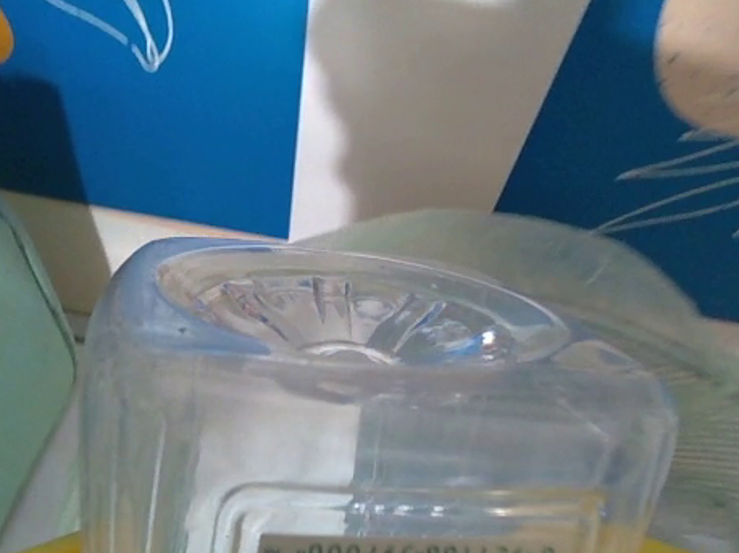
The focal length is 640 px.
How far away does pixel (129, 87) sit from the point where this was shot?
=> 35.0 cm
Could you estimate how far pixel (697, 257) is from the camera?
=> 40.9 cm
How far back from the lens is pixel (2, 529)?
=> 40.0 cm
